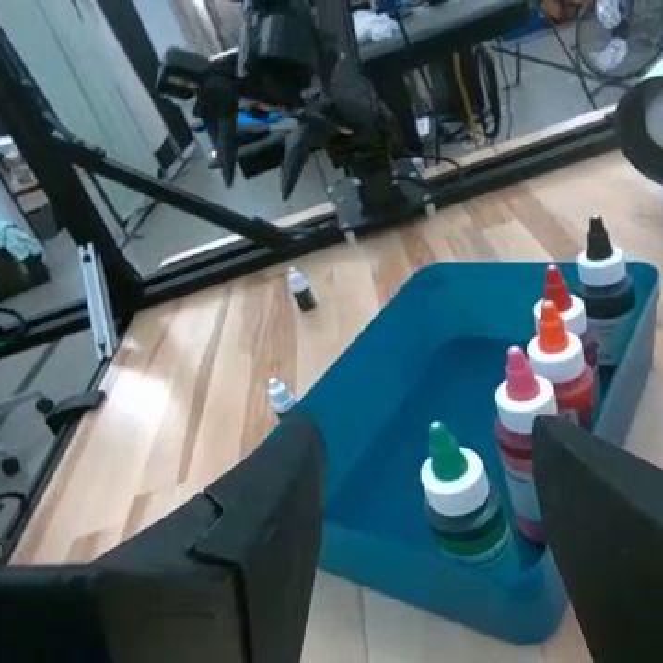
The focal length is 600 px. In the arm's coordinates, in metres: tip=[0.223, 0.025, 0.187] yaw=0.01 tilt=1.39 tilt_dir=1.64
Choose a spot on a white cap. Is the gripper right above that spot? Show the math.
White cap: pixel (457, 496)
Spot straight below the gripper: below the picture
Error right in the picture ~ -0.007 m
Error up in the picture ~ 0.094 m
Picture right, in the arm's axes = (cos(yaw), sin(yaw)) = (cos(0.01), sin(0.01)) = (1.000, 0.010)
Picture up, in the arm's axes = (-sin(yaw), cos(yaw)) = (-0.010, 1.000)
Move = error right * picture right + error up * picture up = -0.007 * (1.000, 0.010) + 0.094 * (-0.010, 1.000) = (-0.008, 0.094) m
Target = tip + move = (0.223, 0.025) + (-0.008, 0.094) = (0.215, 0.119) m
Distance to move = sqrt((-0.008)**2 + 0.094**2) = 0.094 m
Lined up (within 0.02 m)? 0.094 >= 0.02, so no
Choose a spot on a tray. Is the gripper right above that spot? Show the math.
Tray: pixel (417, 371)
Spot straight below the gripper: below the picture
Error right in the picture ~ -0.033 m
Error up in the picture ~ 0.315 m
Picture right, in the arm's axes = (cos(yaw), sin(yaw)) = (cos(0.01), sin(0.01)) = (1.000, 0.010)
Picture up, in the arm's axes = (-sin(yaw), cos(yaw)) = (-0.010, 1.000)
Move = error right * picture right + error up * picture up = -0.033 * (1.000, 0.010) + 0.315 * (-0.010, 1.000) = (-0.036, 0.315) m
Target = tip + move = (0.223, 0.025) + (-0.036, 0.315) = (0.187, 0.340) m
Distance to move = sqrt((-0.036)**2 + 0.315**2) = 0.317 m
Lined up (within 0.02 m)? 0.317 >= 0.02, so no
